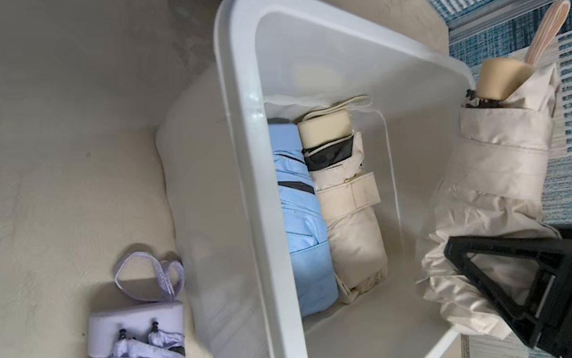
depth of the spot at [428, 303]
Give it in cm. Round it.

Roughly 27 centimeters

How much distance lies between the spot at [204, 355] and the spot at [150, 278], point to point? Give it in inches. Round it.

Roughly 3 inches

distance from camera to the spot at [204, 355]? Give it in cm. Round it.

Roughly 26 centimeters

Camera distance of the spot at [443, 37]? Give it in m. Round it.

Roughly 0.67 meters

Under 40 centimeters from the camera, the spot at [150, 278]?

Yes

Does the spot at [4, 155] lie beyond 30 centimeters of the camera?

No

